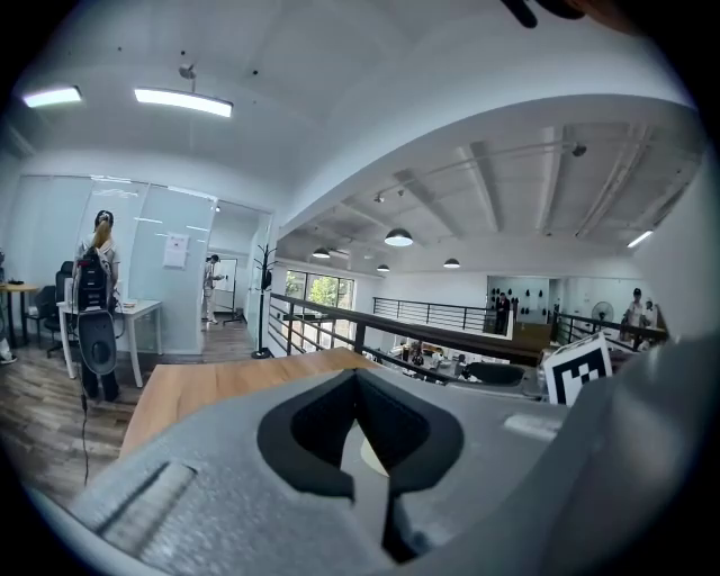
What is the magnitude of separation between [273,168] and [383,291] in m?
6.675

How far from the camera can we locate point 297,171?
8.895 feet

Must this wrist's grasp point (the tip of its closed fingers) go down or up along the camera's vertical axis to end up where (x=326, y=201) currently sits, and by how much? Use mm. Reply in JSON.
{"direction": "up", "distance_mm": 1026}

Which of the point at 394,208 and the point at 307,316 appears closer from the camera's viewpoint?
the point at 394,208

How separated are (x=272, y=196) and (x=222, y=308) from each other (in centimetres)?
362.5

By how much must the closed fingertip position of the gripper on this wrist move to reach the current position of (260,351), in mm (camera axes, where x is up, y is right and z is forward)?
(-1007, -1563, 2342)

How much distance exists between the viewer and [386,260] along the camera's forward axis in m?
7.800

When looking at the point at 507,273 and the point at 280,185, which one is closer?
the point at 280,185

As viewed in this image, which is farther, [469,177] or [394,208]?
[394,208]

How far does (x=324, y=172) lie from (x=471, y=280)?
5966mm

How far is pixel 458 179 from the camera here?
2940 mm

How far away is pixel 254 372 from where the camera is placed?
62.1 cm

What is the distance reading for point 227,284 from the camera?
401.0 centimetres

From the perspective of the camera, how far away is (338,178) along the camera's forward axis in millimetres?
1539

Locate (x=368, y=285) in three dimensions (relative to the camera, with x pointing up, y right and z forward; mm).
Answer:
(54, 564, 8044)

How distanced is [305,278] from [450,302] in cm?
574.4

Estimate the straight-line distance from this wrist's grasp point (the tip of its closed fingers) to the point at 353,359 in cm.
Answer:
89.3

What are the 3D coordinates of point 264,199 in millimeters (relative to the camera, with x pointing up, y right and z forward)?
(1477, -1556, 2515)

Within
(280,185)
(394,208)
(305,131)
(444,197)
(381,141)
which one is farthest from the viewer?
(394,208)

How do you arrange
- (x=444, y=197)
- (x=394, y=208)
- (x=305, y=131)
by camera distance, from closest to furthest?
1. (x=305, y=131)
2. (x=444, y=197)
3. (x=394, y=208)

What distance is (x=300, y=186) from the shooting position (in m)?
2.428

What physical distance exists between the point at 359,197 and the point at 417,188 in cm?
143.1

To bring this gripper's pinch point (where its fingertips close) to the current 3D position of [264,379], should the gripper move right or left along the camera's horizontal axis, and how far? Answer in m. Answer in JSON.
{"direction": "left", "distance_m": 0.377}

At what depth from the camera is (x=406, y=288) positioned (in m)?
7.284

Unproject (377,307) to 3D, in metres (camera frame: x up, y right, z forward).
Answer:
(-1.062, 1.034, 8.344)

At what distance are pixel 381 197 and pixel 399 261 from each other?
4.698 m

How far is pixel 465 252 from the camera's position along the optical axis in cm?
555.9
